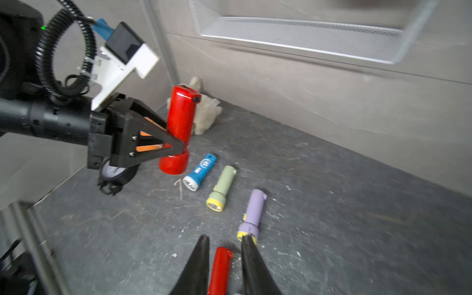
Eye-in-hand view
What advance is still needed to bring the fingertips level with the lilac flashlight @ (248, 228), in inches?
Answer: 7.8
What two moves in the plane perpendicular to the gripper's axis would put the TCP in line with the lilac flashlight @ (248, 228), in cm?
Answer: right: 4.5, down: 23.1
